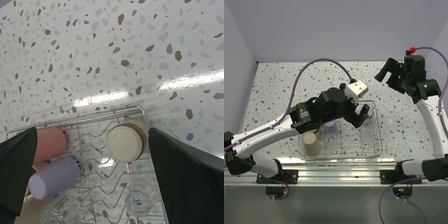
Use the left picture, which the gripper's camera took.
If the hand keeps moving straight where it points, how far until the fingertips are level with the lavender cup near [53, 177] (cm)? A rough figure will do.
About 7 centimetres

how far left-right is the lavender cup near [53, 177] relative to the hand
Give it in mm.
84 millimetres to the left

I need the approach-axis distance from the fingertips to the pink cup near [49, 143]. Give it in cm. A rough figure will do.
About 14 centimetres

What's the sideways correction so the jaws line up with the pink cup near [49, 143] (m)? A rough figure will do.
0.10 metres to the left

